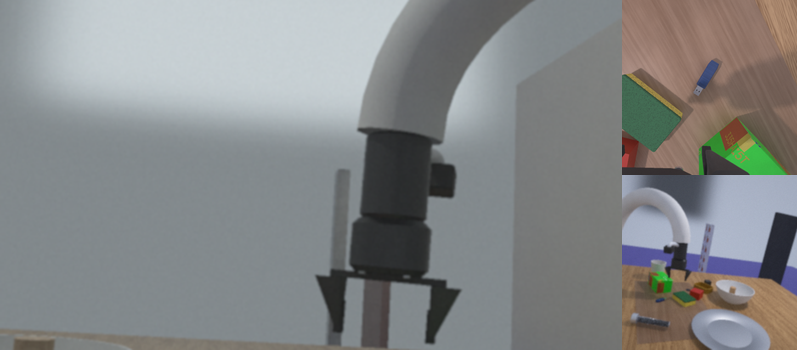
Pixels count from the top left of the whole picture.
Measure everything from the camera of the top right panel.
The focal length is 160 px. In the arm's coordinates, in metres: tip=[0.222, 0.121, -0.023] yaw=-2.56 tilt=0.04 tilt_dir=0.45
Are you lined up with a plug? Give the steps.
Plug: pixel (706, 77)
Spot straight below the gripper: (674, 122)
Offset right in the image ~ 0.039 m
Offset up in the image ~ 0.054 m
Image right, in the arm's axes = (cos(yaw), sin(yaw)) = (cos(-2.56), sin(-2.56)) = (-0.836, -0.549)
Image up, in the arm's axes = (-sin(yaw), cos(yaw)) = (0.549, -0.836)
Move = offset right * image right + offset up * image up = 0.039 * (-0.836, -0.549) + 0.054 * (0.549, -0.836) = (-0.003, -0.067) m
New position = tip + move = (0.222, 0.121) + (-0.003, -0.067) = (0.219, 0.054) m
Length of the move = sqrt((-0.003)**2 + (-0.067)**2) = 0.067 m
Lined up (within 0.02 m)? 0.067 >= 0.02, so no
